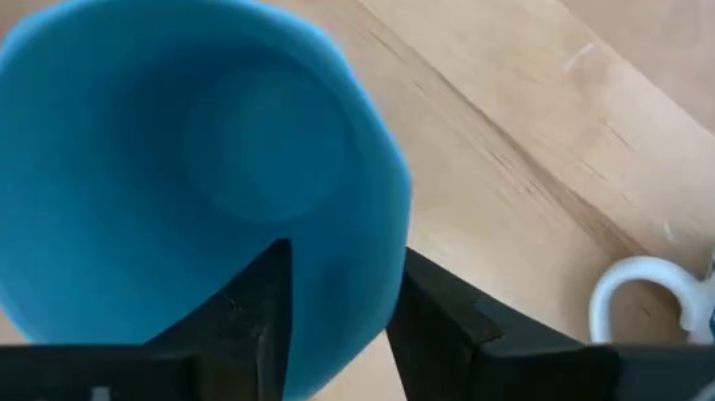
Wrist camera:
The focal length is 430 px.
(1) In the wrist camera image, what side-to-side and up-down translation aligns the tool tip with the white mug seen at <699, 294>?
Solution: Move 12.7 cm right and 3.2 cm down.
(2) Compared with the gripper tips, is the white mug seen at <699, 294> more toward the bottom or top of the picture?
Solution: The white mug seen at <699, 294> is closer to the bottom edge than the gripper tips.
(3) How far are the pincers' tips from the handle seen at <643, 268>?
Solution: 12.3 cm.
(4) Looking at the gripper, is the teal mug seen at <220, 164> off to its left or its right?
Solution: I'm going with left.
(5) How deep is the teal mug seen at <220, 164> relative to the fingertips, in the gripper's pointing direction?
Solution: 6.6 cm ahead.
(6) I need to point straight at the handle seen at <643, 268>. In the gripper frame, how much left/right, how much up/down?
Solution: It's 11.4 cm right and 2.8 cm down.
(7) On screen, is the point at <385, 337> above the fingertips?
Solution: No.
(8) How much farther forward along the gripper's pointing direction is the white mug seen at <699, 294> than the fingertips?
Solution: 2.6 cm along the approach axis.
